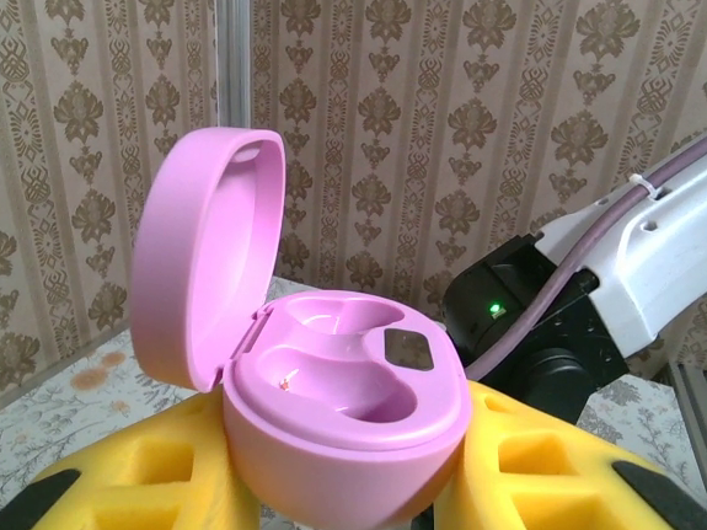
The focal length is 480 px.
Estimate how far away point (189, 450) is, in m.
0.070
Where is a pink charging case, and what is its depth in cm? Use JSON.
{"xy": [346, 384], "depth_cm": 8.0}
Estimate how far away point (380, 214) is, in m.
0.788
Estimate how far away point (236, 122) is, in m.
0.823
